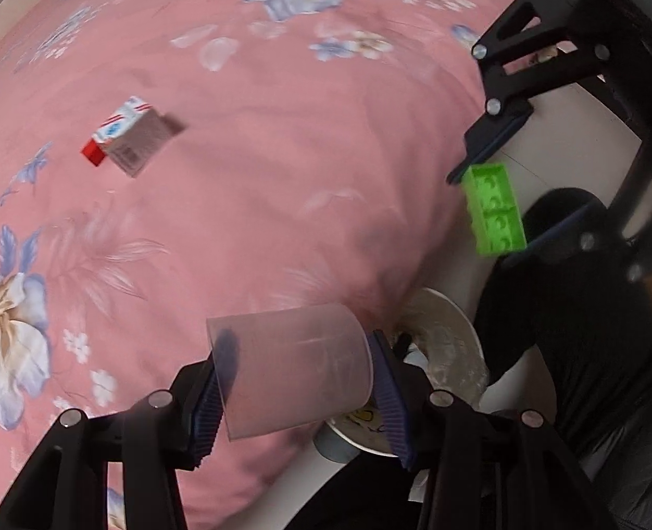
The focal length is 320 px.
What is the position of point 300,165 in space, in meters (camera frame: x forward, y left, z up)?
(0.227, 0.018, 0.073)

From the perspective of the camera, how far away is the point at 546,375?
644 mm

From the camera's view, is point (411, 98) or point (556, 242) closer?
point (556, 242)

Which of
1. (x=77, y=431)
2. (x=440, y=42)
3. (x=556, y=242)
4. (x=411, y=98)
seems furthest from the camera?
(x=440, y=42)

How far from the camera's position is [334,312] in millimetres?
117

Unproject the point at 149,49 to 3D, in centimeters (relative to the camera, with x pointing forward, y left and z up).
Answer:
(30.6, 23.1, 29.0)

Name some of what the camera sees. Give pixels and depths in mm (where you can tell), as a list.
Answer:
- small red box (92, 153): 249 mm
- pink floral bedspread (208, 205): 221 mm
- round trash bin (452, 330): 485 mm
- clear plastic cup (290, 372)
- green toy brick (493, 210): 136 mm

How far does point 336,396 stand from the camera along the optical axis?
0.104 metres

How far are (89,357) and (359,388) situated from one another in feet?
0.720

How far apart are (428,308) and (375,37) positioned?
40.5cm

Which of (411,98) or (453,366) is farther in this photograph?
(453,366)

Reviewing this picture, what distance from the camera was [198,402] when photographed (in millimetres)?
75

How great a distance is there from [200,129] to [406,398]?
26.6 cm

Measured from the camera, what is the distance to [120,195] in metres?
0.238

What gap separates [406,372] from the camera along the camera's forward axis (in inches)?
3.67

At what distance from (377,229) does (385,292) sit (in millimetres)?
55

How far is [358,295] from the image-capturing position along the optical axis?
0.234 m

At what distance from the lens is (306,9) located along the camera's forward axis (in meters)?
0.291
